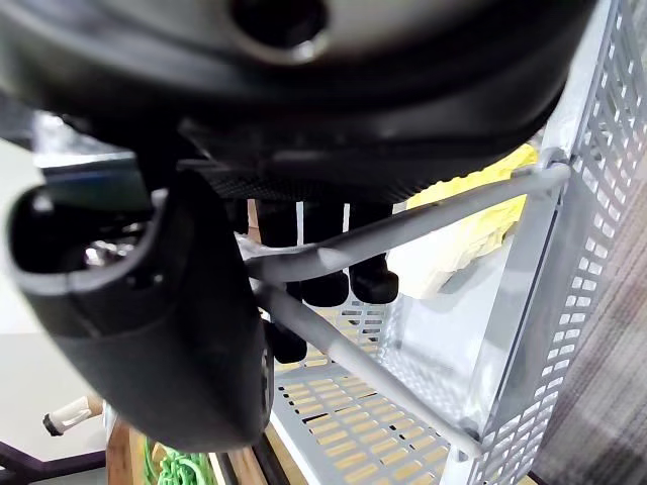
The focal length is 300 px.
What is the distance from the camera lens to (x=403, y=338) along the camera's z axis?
353mm

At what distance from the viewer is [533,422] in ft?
0.662

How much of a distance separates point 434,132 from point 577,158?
0.120 m

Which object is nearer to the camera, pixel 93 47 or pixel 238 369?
pixel 93 47

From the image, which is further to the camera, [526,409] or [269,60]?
[526,409]

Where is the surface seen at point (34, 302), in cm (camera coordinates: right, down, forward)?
(-3.8, 0.7, 3.9)

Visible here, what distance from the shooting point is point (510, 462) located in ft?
0.654

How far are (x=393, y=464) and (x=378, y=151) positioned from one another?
0.837ft

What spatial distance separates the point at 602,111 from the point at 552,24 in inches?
5.04

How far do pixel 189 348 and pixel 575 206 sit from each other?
6.45 inches

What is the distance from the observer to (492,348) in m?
0.150

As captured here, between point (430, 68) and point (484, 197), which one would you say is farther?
point (484, 197)

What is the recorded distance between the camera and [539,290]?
0.138m

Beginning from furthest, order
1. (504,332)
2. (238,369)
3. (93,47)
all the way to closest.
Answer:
(504,332) > (238,369) > (93,47)

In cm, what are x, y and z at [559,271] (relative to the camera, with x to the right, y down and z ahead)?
(10.9, 1.1, 14.4)

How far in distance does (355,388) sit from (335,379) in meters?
0.022

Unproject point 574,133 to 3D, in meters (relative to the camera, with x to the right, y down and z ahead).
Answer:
(0.103, -0.048, 0.127)

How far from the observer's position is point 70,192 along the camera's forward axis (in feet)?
0.144

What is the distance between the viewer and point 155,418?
0.053m

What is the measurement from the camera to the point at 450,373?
0.990ft

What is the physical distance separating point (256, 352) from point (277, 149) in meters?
0.041

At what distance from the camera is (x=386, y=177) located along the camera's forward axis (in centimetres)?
6.0

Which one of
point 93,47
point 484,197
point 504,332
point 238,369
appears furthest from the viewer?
point 504,332
